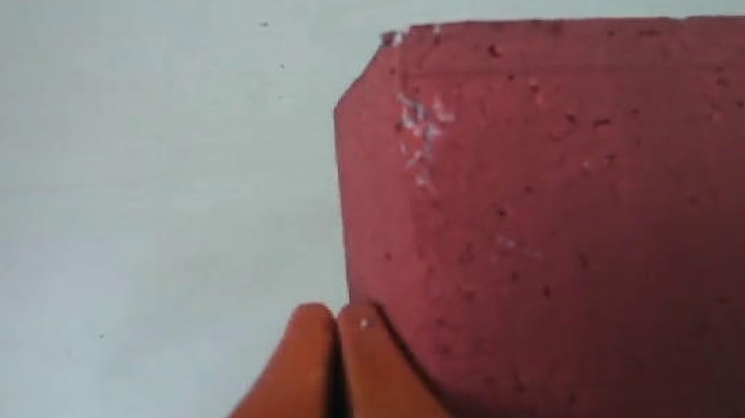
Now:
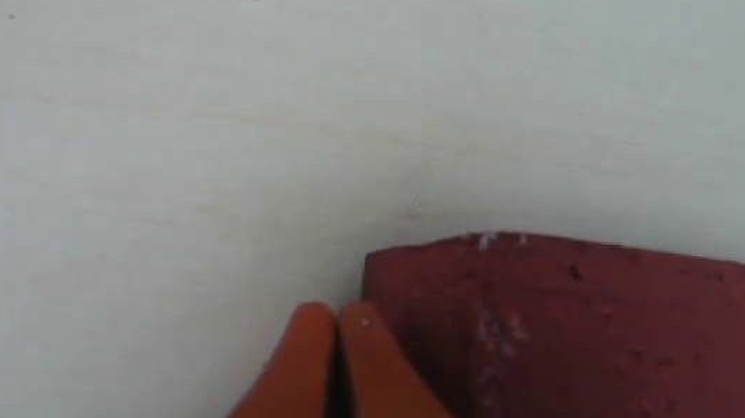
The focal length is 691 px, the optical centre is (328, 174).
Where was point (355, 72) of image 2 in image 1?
[319, 132]
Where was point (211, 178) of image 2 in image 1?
[245, 206]
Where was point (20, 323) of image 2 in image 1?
[162, 293]
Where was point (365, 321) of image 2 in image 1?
on the gripper
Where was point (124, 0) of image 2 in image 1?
[188, 125]
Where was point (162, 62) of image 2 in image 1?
[212, 152]
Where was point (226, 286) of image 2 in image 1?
[261, 261]
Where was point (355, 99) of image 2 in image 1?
[321, 147]
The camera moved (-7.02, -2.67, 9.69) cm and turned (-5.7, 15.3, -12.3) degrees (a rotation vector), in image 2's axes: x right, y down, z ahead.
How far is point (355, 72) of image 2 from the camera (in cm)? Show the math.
In image 1: (319, 132)
Lens distortion: small
Without the rotation = (319, 132) rotated by (5.7, -15.3, 12.3) degrees = (147, 38)
Shift in x = 147 - 355 = -208 px
Pixels from centre = 147 - 328 = -181 px
Depth = (focal length * move right - pixels from centre * move ahead) / shift = (691 * (-7.02) - (-181) * 9.69) / (-208) = (-4850.82 - (-1753.89)) / (-208) = -3096.93 / (-208) = 14.9 cm
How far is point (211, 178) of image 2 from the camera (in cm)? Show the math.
In image 1: (245, 206)
Lens distortion: small
Without the rotation = (245, 206) rotated by (5.7, -15.3, 12.3) degrees = (50, 96)
Shift in x = 50 - 211 = -161 px
Pixels from centre = 50 - 328 = -278 px
Depth = (focal length * move right - pixels from centre * move ahead) / shift = (691 * (-7.02) - (-278) * 9.69) / (-161) = (-4850.82 - (-2693.82)) / (-161) = -2157 / (-161) = 13.4 cm
